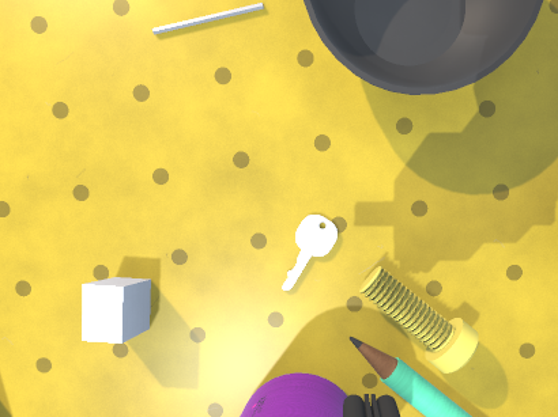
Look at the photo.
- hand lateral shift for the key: 0.027 meters left
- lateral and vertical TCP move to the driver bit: 0.086 meters left and 0.183 meters up
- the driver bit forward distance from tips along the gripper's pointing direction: 0.107 meters
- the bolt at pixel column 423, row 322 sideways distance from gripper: 0.037 meters right
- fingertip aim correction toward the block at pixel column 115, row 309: 0.130 meters left and 0.020 meters up
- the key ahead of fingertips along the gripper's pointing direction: 0.106 meters
